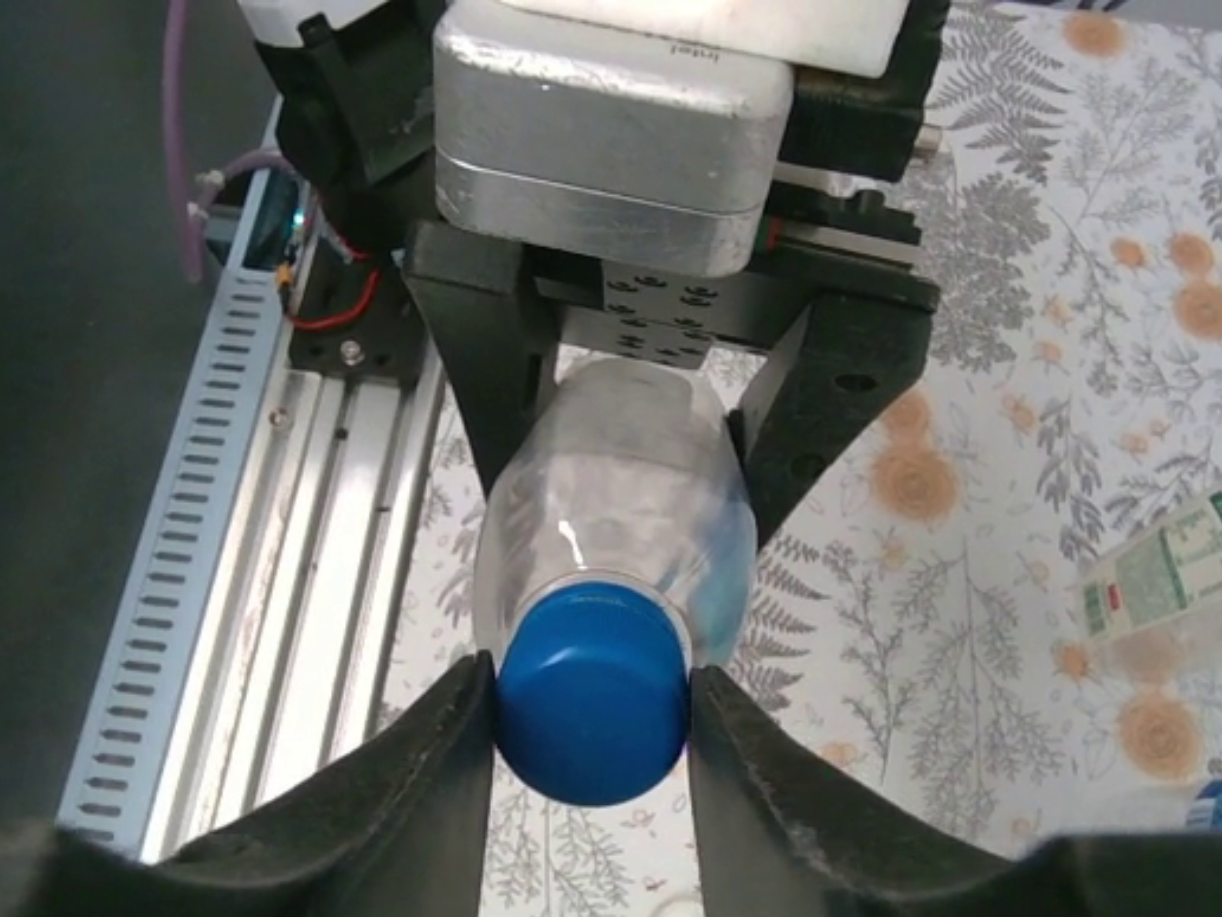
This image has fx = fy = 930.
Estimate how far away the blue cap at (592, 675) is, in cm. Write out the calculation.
Real size ≈ 3.5 cm
Edge pixels: (592, 581), (592, 806)
Size in pixels = 806 - 581 = 225 px
Depth = focal length · real size / size in pixels = 930 · 3.5 / 225 = 14.5 cm
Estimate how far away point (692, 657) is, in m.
0.170
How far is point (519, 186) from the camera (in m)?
0.114
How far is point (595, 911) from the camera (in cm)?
41.5
